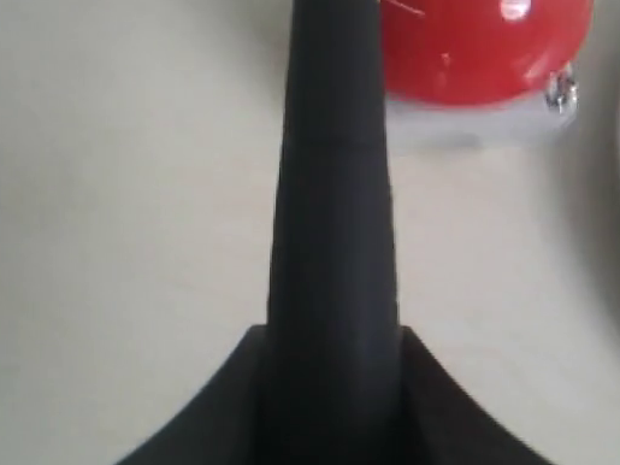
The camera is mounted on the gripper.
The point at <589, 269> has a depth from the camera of 0.21 m.
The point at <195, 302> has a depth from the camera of 0.23 m.
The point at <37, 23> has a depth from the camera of 0.27 m.
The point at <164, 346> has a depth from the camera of 0.22 m.
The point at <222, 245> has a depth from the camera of 0.23 m.
